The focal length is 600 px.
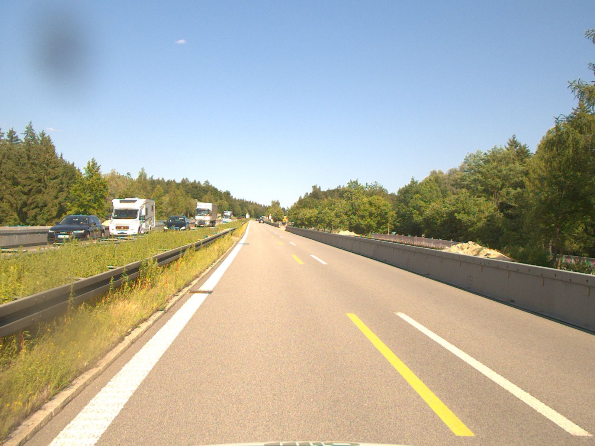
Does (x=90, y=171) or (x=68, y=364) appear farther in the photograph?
(x=90, y=171)

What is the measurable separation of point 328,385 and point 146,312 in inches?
159

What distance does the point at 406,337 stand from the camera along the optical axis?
808cm

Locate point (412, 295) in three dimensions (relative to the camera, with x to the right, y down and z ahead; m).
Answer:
(2.44, 1.47, 12.88)

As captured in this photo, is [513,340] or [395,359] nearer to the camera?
[395,359]

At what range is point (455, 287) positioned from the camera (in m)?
14.5

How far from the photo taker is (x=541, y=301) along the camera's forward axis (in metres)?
10.8

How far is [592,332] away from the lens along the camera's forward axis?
8647 millimetres

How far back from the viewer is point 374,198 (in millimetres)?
68658

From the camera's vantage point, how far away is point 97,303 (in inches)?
337

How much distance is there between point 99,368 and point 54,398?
1.07 meters

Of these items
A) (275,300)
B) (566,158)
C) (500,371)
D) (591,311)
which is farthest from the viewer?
(566,158)

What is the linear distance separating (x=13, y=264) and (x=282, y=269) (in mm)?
12947

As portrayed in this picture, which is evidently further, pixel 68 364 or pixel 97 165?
pixel 97 165

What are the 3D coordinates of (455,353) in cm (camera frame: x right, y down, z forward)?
(188, 148, 724)

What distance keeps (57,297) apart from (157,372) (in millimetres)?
1563

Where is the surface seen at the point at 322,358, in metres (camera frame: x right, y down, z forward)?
(0.29, 1.48, 6.90)

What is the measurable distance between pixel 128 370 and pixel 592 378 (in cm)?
469

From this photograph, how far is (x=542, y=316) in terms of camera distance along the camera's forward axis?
10.1m

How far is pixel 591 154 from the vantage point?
76.0ft

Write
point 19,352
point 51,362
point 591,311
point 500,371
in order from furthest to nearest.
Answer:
point 591,311
point 500,371
point 19,352
point 51,362

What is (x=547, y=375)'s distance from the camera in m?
6.17

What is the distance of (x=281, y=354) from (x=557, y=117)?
73.7 feet
